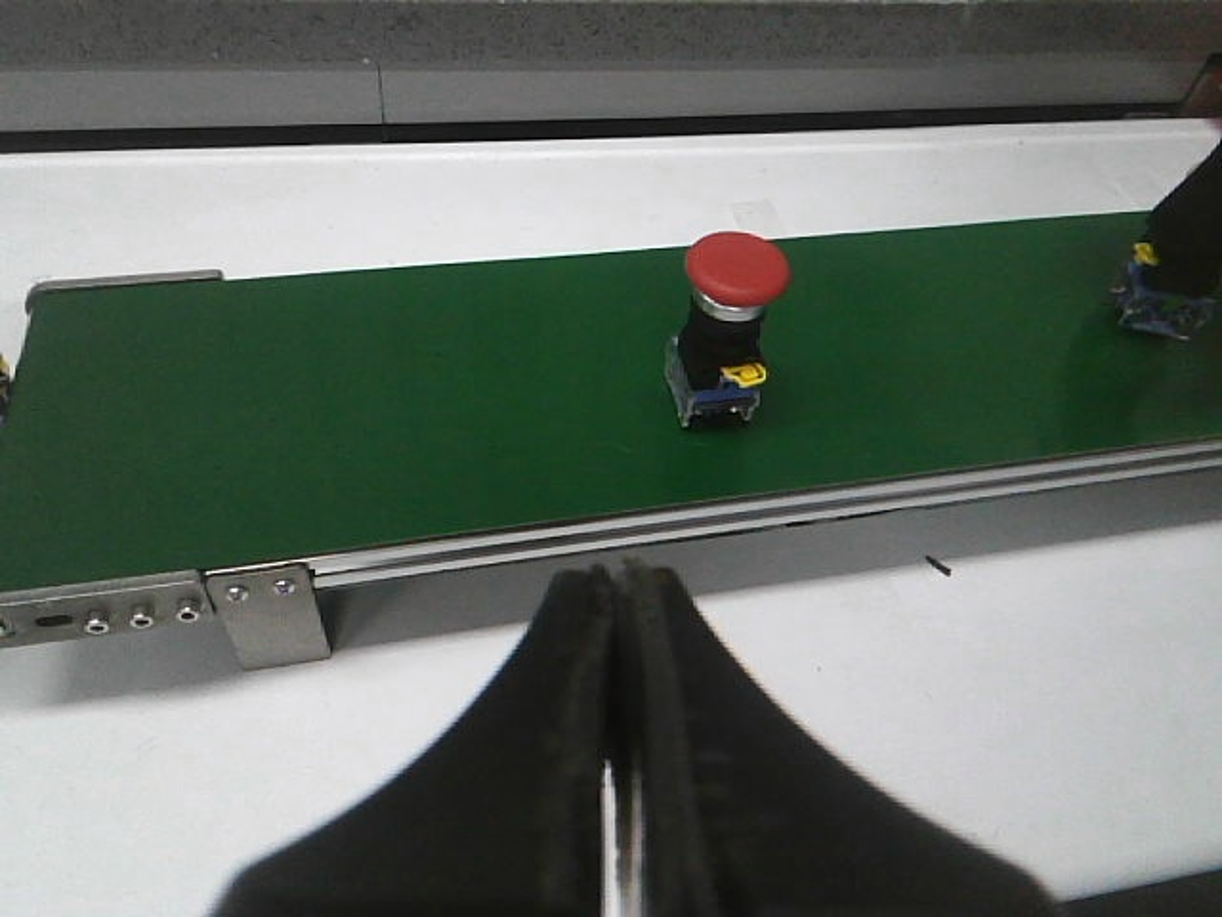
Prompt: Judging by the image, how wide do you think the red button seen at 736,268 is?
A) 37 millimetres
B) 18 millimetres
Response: A

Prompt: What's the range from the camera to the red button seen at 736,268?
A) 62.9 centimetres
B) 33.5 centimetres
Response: B

